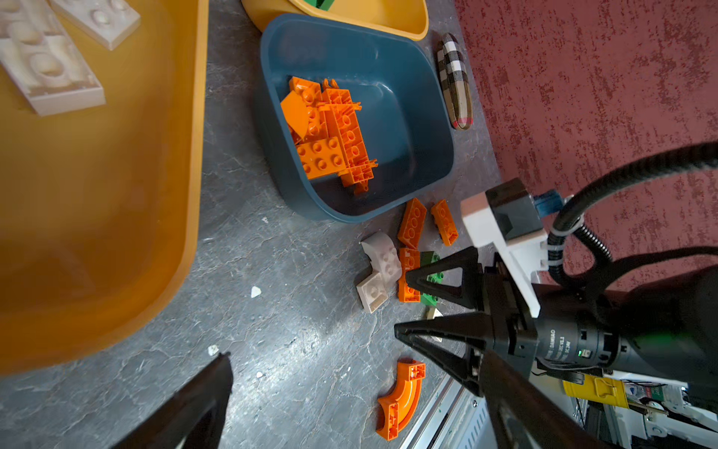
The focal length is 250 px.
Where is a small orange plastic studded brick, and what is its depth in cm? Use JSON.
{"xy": [412, 223], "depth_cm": 35.2}
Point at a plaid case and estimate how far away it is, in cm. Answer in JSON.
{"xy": [450, 60], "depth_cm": 43.9}
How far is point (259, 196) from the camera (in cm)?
22.9
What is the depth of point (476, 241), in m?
0.183
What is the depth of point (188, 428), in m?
0.071
